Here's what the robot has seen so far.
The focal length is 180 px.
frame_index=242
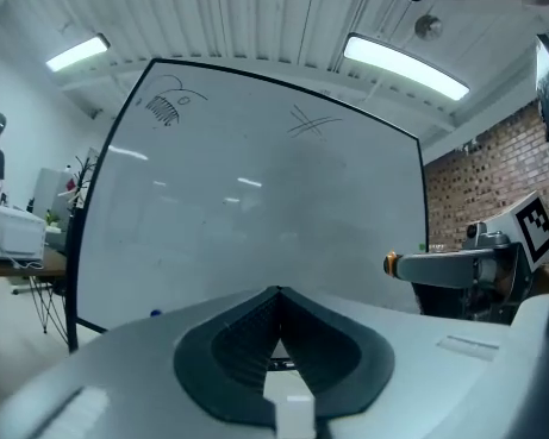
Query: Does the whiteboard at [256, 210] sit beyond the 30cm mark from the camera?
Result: Yes
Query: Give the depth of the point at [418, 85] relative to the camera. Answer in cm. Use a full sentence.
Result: The point at [418, 85] sits 131.5cm from the camera.
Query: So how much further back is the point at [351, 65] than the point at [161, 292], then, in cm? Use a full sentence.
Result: Relative to the camera, the point at [351, 65] is deeper than the point at [161, 292] by 93.8cm.
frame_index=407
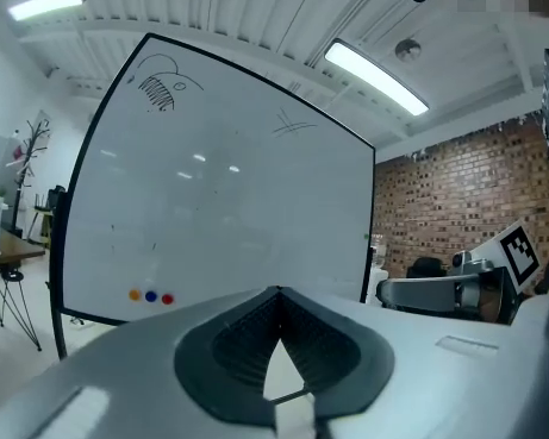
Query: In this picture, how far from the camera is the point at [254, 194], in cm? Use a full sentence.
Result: The z-distance from the camera to the point at [254, 194] is 57.1cm.
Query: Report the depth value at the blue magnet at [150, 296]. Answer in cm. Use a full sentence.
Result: The camera sees the blue magnet at [150, 296] at a depth of 42.8cm.
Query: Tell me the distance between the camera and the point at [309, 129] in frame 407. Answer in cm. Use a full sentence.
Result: The point at [309, 129] in frame 407 is at a depth of 67.7cm.
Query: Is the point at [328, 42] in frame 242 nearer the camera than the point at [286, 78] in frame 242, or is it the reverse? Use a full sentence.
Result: Of the point at [286, 78] in frame 242 and the point at [328, 42] in frame 242, the one nearer the lens is the point at [328, 42] in frame 242.
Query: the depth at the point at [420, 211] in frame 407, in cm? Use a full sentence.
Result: The photo places the point at [420, 211] in frame 407 at a depth of 187.1cm.
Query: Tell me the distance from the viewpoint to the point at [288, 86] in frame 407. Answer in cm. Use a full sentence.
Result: The depth of the point at [288, 86] in frame 407 is 189.4cm.
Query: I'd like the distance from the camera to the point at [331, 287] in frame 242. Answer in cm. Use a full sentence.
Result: The estimated depth of the point at [331, 287] in frame 242 from the camera is 50.3cm.
